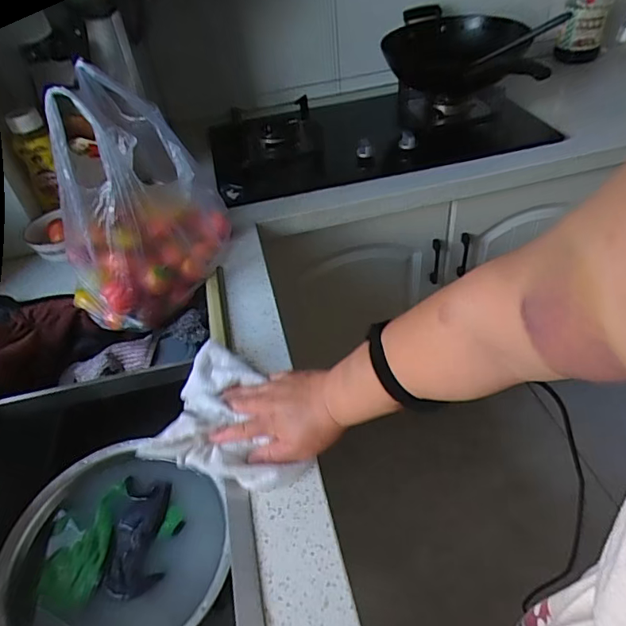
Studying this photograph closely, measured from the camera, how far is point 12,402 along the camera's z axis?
0.646 metres

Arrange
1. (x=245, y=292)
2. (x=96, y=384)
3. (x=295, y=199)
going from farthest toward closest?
(x=295, y=199), (x=245, y=292), (x=96, y=384)

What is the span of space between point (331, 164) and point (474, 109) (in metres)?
0.439

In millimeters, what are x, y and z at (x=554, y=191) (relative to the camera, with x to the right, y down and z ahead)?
(544, -273, 1091)

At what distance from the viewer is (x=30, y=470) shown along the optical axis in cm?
73.8

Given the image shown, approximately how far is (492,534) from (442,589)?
187mm

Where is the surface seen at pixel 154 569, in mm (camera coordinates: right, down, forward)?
(-192, 310, 585)

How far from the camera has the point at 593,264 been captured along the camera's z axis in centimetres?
22.6

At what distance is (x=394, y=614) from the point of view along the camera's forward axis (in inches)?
43.23

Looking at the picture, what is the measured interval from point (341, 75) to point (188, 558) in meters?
1.378

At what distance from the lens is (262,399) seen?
0.548 meters

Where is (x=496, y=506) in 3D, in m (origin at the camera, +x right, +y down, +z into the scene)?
(0.471, 0.495, 1.237)

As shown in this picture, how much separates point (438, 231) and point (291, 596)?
82.2 cm

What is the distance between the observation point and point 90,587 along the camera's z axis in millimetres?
577

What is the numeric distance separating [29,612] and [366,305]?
0.849 metres

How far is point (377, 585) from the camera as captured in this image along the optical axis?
113.5 centimetres

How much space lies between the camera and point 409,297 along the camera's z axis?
118.2 centimetres

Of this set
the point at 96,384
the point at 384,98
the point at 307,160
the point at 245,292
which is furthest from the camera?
the point at 384,98

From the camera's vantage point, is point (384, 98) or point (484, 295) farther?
point (384, 98)

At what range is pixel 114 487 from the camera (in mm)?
670

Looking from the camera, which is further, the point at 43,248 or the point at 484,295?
the point at 43,248

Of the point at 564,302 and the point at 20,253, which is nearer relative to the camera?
the point at 564,302

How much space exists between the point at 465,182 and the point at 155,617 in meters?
0.906
